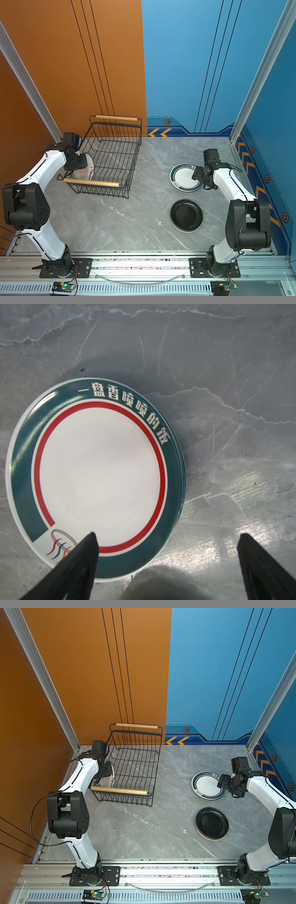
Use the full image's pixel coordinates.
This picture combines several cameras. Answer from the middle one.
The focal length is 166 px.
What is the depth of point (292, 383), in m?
0.16
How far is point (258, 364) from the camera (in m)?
0.17
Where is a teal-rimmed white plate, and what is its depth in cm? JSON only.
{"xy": [97, 468], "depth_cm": 18.1}
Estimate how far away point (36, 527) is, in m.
0.18
